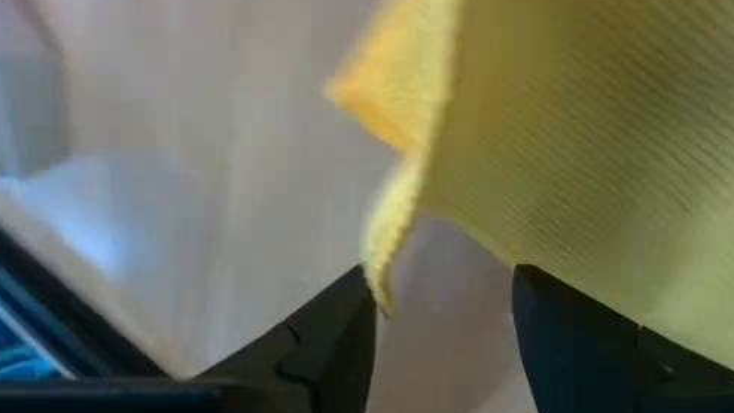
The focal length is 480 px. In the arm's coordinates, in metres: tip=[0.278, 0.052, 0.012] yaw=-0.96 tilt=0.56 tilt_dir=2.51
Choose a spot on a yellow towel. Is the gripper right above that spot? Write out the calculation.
Yellow towel: at (617, 81)
Going straight down, the gripper lands at: (491, 242)
Error right in the picture ≈ 0.022 m
Error up in the picture ≈ 0.046 m
Picture right, in the arm's axes = (cos(yaw), sin(yaw)) = (cos(-0.96), sin(-0.96)) = (0.574, -0.819)
Picture up, in the arm's axes = (-sin(yaw), cos(yaw)) = (0.819, 0.574)
Move = error right * picture right + error up * picture up = 0.022 * (0.574, -0.819) + 0.046 * (0.819, 0.574) = (0.050, 0.008) m
Target = tip + move = (0.278, 0.052) + (0.050, 0.008) = (0.328, 0.060) m
Distance to move = sqrt(0.050^2 + 0.008^2) = 0.051 m
Lined up (within 0.02 m)? 0.051 >= 0.02, so no
